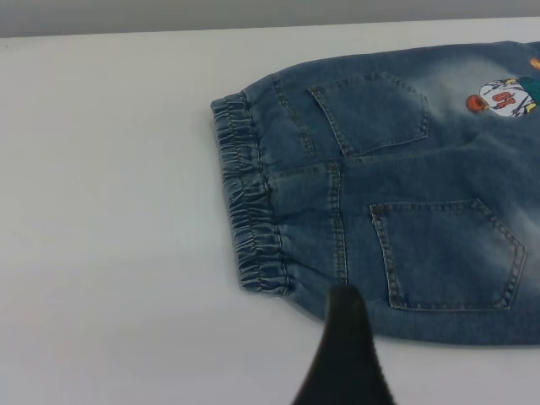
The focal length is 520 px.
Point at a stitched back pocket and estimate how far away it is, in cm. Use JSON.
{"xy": [452, 257], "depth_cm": 47.6}
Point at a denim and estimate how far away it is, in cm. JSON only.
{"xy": [381, 173], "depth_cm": 52.7}
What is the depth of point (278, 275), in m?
0.474
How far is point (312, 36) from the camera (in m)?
0.740
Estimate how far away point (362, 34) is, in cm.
75.4
